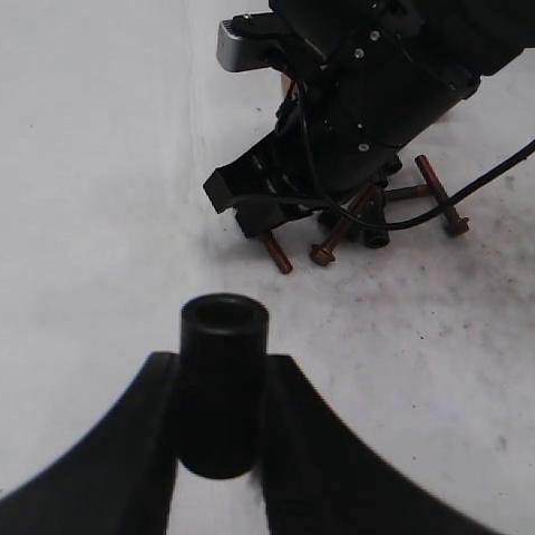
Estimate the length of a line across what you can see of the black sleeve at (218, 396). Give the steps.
Real size ≈ 3.7 cm
Endpoints: (211, 478), (227, 294)
Apparent size = √((227 - 211)² + (478 - 294)²) = 185 px
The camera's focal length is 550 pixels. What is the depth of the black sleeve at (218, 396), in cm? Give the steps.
Depth = focal length · real size / apparent size = 550 · 3.7 / 185 = 11.0 cm
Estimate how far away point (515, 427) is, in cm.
37.7
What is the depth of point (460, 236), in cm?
45.5
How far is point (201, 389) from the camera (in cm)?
10.6
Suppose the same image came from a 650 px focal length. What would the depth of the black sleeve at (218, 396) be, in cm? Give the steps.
Depth = focal length · real size / apparent size = 650 · 3.7 / 185 = 13.0 cm
